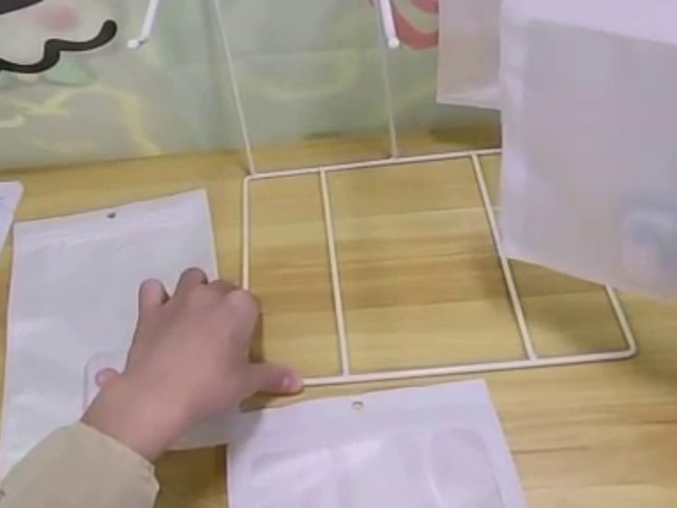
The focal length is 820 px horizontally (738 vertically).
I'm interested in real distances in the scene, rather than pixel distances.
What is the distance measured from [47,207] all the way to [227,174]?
0.156m

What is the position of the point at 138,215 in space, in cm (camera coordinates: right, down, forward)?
(-16.2, -3.5, 65.8)

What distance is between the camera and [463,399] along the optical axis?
540 millimetres

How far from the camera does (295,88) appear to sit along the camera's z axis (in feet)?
2.098

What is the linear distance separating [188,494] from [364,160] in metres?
0.315

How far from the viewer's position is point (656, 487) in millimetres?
503

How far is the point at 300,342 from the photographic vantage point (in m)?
0.587

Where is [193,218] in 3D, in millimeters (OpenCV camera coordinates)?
(-117, -32, 655)

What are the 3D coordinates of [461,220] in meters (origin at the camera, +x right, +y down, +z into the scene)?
(0.092, -0.030, 0.629)

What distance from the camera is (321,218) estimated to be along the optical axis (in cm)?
65.1

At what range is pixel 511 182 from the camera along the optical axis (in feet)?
1.588

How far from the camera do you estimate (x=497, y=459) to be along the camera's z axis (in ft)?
1.667

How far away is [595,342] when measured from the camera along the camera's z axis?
562 mm

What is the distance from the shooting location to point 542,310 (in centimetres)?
57.7
